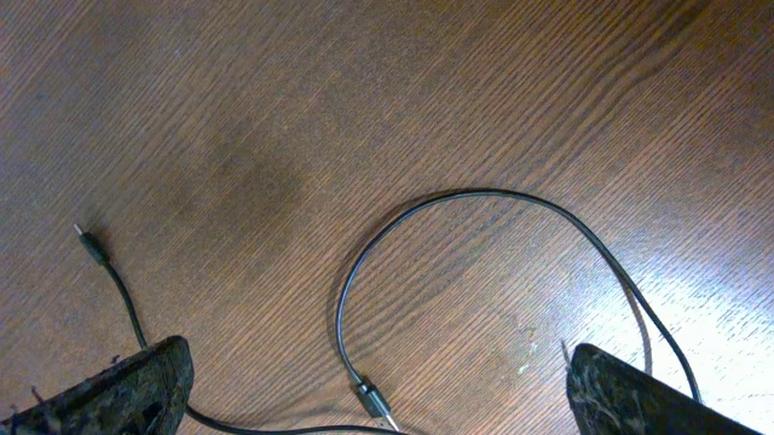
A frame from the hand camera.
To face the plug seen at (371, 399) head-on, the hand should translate 0.01 metres left and 0.12 metres down.
